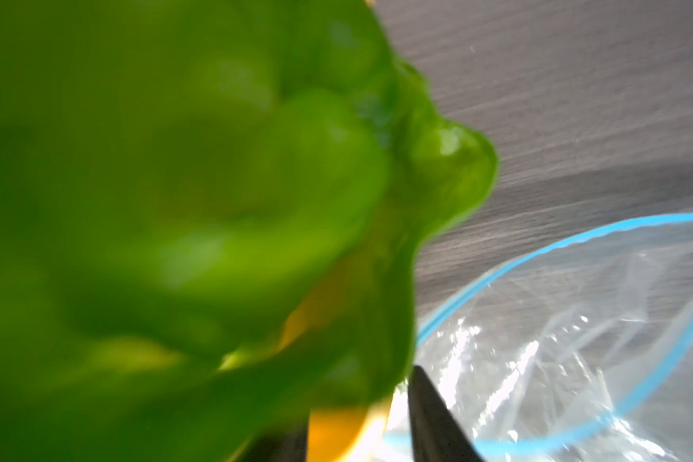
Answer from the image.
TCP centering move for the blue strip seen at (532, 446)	Right 3.8 inches, then down 3.5 inches.
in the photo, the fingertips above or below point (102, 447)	Above.
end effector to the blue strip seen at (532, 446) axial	0.9 inches.
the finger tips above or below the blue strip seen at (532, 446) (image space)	Above.
